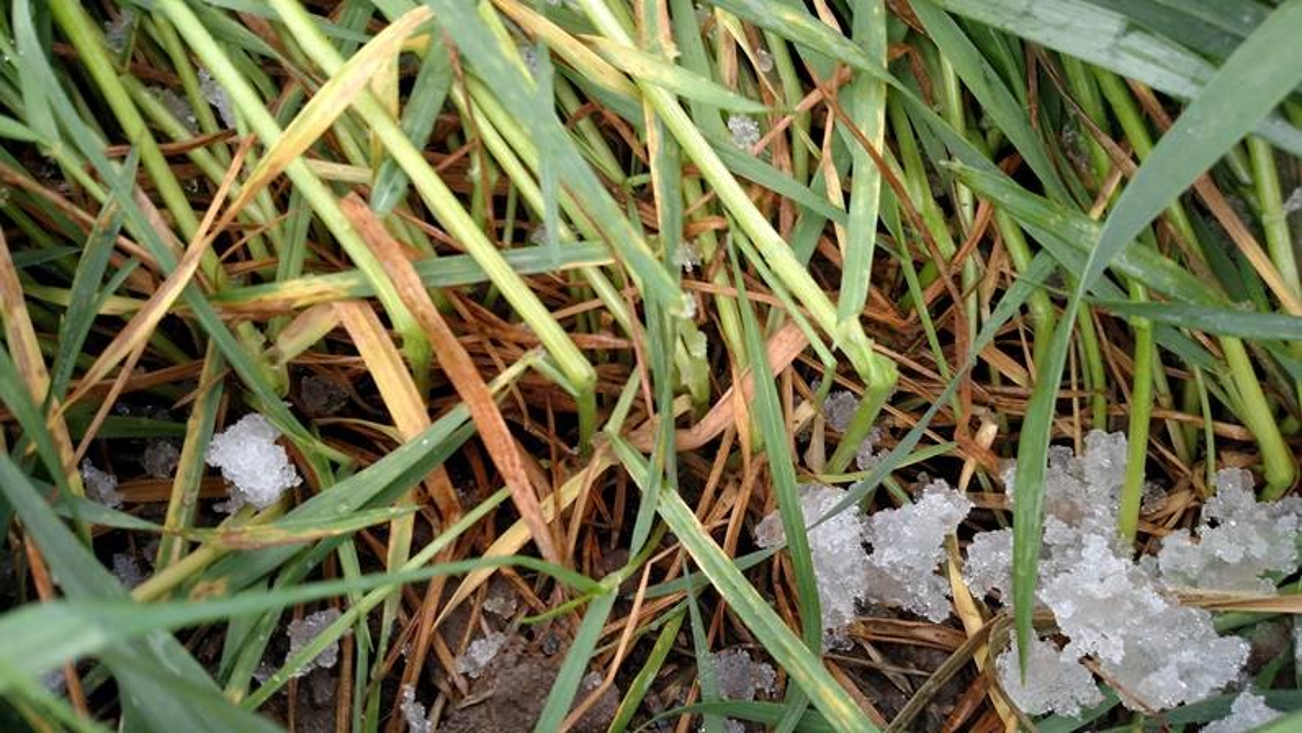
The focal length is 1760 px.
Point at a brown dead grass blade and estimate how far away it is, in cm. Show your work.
Position in the image: (455, 370)
Endpoints: (354, 193), (560, 560)
Apparent size = sqrt((560 - 354)^2 + (560 - 193)^2) = 421 px
Real size ≈ 9.0 cm
Distance = focal length * real size / apparent size = 1760 * 9.0 / 421 = 37.6 cm
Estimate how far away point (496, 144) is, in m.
0.383
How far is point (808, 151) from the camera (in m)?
0.411
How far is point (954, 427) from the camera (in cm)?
41.9
